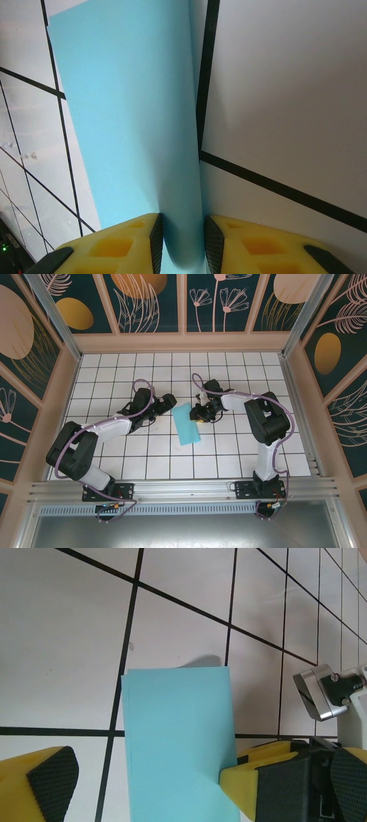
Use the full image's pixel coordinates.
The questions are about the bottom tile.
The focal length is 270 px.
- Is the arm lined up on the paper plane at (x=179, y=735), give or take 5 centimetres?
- no
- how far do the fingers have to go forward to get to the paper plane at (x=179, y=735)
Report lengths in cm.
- About 8.3 centimetres, forward only.
